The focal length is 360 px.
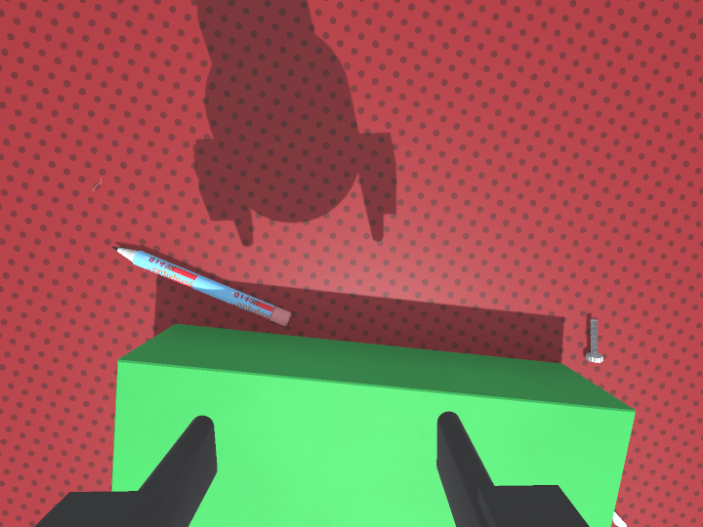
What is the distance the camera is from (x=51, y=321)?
22.8 centimetres

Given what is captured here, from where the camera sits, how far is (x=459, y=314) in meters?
0.236

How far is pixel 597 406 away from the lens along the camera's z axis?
0.181 meters

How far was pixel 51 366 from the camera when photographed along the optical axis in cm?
23.2

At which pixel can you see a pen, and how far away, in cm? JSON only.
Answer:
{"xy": [206, 285], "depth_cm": 22.0}

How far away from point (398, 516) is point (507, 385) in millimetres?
87

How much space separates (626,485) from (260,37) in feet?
1.264

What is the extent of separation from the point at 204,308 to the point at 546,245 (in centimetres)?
22.4

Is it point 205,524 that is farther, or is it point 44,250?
point 44,250

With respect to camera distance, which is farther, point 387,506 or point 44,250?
point 44,250

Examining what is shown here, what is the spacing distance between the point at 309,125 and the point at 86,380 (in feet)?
0.713

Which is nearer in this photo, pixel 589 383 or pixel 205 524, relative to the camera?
pixel 205 524

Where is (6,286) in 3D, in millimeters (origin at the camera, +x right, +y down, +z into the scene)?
(-216, 14, 225)

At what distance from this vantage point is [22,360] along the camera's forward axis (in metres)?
0.231

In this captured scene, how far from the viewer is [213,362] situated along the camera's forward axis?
0.179 metres

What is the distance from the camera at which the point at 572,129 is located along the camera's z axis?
22.5cm

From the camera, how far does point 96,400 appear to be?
0.772ft

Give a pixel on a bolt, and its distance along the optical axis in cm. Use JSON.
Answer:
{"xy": [594, 344], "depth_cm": 23.5}

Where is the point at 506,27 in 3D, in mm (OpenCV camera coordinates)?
(93, -142, 217)
